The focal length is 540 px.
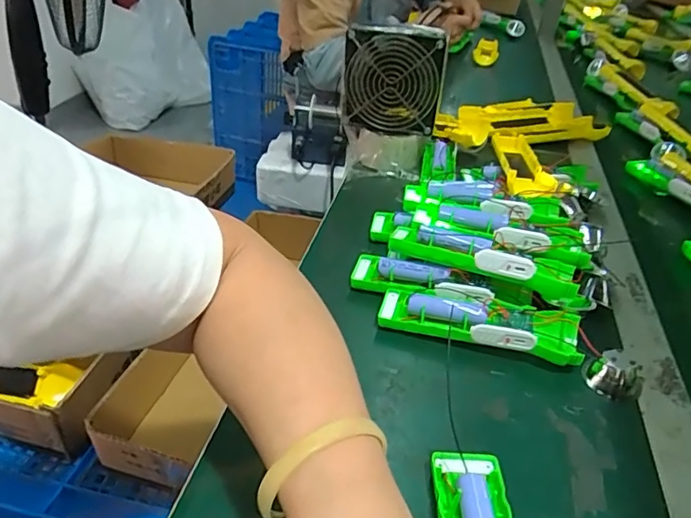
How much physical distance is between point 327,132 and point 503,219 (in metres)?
0.61

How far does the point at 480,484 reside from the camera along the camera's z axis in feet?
1.05

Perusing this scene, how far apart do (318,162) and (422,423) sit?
77.5cm

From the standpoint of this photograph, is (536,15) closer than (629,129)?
No

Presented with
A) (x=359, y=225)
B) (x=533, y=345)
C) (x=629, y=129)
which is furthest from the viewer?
(x=629, y=129)

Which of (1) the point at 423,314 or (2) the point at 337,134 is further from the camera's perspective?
(2) the point at 337,134

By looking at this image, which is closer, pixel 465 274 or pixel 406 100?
pixel 465 274

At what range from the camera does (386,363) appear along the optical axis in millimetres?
435

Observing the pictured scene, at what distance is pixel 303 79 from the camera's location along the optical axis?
1.20m

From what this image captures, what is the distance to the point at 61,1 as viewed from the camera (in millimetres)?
1002

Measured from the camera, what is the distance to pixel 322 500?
19.9cm

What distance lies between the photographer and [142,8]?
2.53 meters

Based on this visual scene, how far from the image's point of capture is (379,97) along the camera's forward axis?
0.68 meters

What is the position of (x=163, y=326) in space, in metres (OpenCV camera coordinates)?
(-0.090, 0.033, 0.265)

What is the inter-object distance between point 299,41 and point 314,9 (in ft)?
0.43

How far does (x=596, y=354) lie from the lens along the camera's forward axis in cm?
42.6

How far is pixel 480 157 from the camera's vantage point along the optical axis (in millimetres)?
787

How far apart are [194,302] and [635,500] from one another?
11.99 inches

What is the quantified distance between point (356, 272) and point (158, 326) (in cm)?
28.1

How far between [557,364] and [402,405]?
0.13 metres

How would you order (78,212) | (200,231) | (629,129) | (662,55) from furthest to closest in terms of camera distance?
(662,55)
(629,129)
(200,231)
(78,212)

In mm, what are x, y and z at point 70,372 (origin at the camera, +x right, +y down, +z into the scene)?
(-288, 119, 561)

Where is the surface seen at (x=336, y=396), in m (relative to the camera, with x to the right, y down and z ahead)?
(-0.004, 0.061, 0.239)
